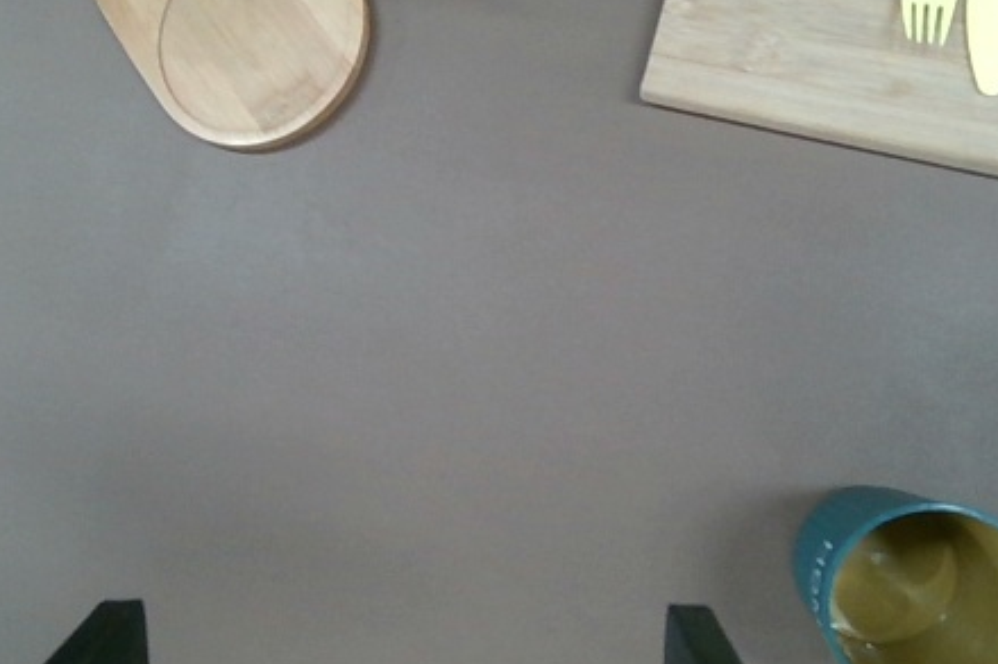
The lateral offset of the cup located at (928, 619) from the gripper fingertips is 23.1 cm right.
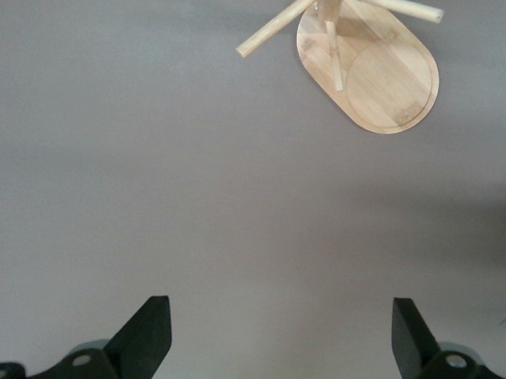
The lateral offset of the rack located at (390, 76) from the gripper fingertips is 12.8 cm right.
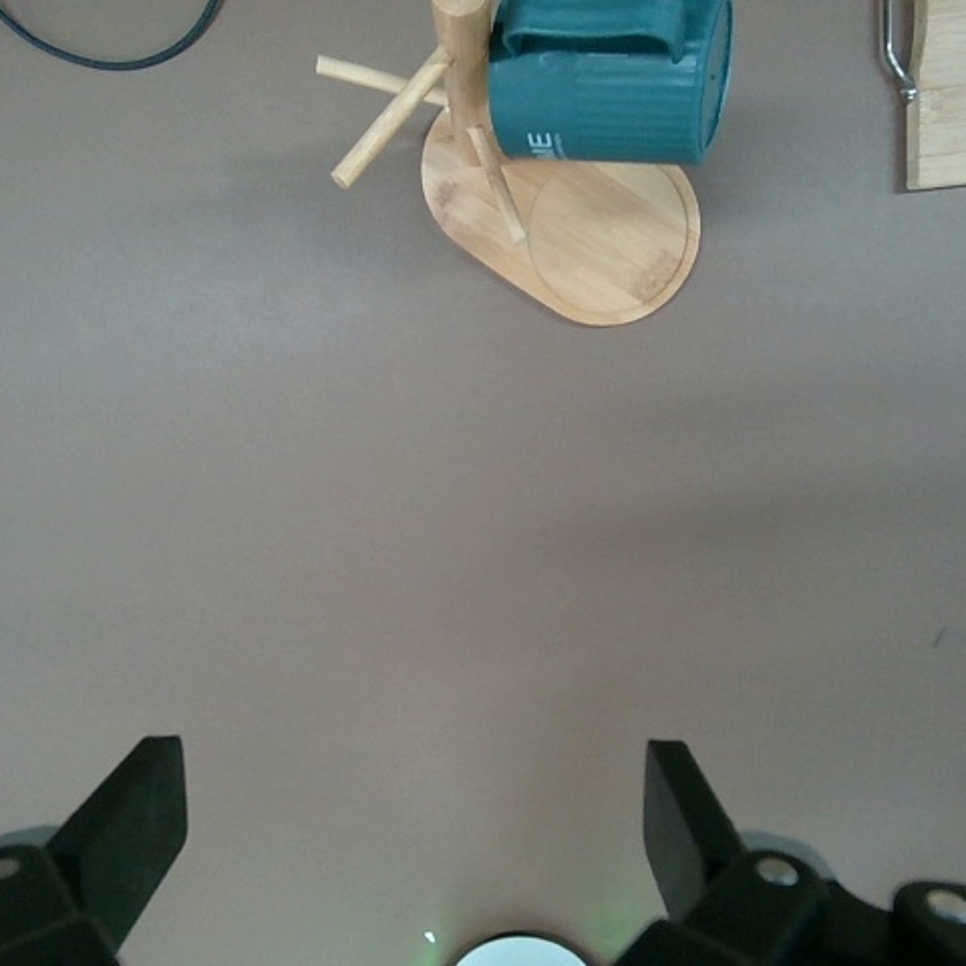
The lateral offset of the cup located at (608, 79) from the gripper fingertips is 7.3 cm right.
